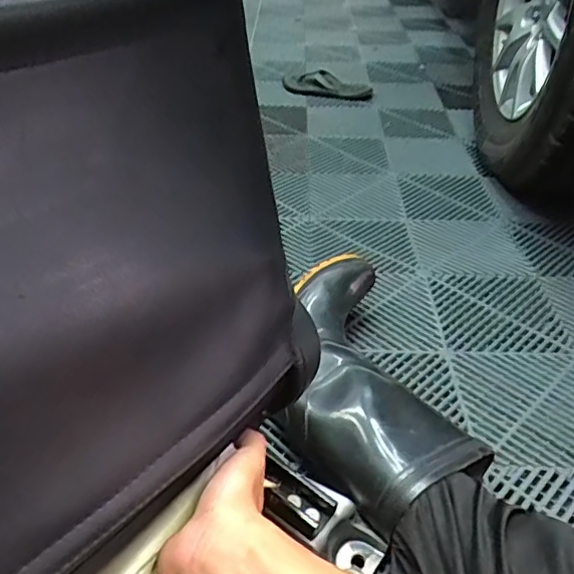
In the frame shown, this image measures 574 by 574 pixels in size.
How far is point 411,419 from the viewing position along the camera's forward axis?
64.4cm

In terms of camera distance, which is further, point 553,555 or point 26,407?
point 553,555

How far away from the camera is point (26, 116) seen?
11.68 inches

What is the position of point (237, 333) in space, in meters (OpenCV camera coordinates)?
(-0.037, 0.035, 0.425)

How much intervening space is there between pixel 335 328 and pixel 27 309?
50.7 cm

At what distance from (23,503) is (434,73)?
165.5cm

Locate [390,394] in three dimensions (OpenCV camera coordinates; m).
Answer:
(0.124, 0.128, 0.681)

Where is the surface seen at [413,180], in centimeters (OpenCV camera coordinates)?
(27.2, -22.9, 122.8)

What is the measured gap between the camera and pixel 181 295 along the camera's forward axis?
0.382 meters

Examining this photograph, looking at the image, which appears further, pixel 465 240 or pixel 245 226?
pixel 465 240

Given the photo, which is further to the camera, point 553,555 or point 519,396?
point 519,396

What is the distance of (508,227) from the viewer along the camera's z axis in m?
1.090

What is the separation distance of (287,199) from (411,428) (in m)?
0.638

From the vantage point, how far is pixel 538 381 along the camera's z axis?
2.612 ft

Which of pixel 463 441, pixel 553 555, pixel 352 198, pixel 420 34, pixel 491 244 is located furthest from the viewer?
pixel 420 34

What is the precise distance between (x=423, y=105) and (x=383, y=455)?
115.2cm

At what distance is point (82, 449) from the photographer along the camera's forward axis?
1.105ft

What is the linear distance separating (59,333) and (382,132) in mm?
1195

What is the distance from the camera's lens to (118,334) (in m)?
0.341

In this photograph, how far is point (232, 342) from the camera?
0.422 metres

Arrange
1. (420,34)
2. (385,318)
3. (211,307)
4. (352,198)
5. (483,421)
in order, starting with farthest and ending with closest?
(420,34) > (352,198) > (385,318) > (483,421) > (211,307)

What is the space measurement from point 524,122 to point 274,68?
0.792 meters

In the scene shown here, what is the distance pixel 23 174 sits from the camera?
0.297 meters
